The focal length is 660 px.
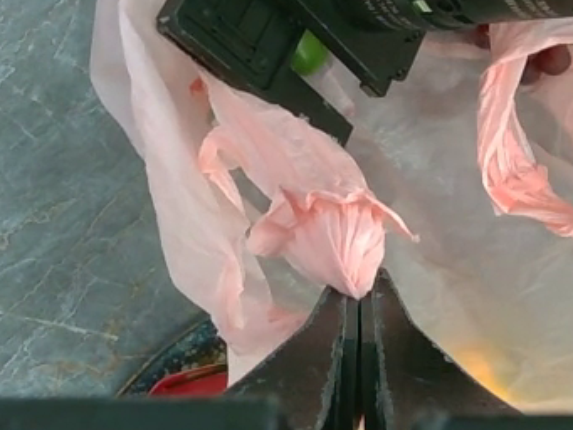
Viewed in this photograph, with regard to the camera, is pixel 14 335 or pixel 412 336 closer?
pixel 412 336

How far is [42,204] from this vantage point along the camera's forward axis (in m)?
0.360

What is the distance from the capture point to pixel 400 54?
27.9 cm

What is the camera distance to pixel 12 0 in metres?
0.367

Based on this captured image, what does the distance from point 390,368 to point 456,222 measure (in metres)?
0.327

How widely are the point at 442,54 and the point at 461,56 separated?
0.041 feet

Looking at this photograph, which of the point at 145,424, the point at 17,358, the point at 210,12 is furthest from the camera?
the point at 17,358

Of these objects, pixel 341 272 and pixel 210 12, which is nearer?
pixel 341 272

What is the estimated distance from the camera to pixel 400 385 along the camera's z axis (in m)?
0.084

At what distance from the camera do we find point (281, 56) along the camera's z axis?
0.854ft

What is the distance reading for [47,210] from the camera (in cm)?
36.0

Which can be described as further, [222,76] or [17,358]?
[17,358]

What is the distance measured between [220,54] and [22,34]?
0.173 m

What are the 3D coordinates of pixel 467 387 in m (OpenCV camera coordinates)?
(0.023, 0.022, 0.083)

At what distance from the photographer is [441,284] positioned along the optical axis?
1.297 feet

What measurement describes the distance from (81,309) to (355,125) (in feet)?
0.607

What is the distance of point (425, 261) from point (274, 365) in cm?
31.7

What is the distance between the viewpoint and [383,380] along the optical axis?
86mm

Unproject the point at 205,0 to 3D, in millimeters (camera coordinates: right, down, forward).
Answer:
(-28, -76, 238)

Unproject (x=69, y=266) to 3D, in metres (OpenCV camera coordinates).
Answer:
(-0.112, 0.027, 0.359)

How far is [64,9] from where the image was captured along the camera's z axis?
37.2 cm

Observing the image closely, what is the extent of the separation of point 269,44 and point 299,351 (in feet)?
0.590

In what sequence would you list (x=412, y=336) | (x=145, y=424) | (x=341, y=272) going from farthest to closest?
(x=341, y=272)
(x=412, y=336)
(x=145, y=424)
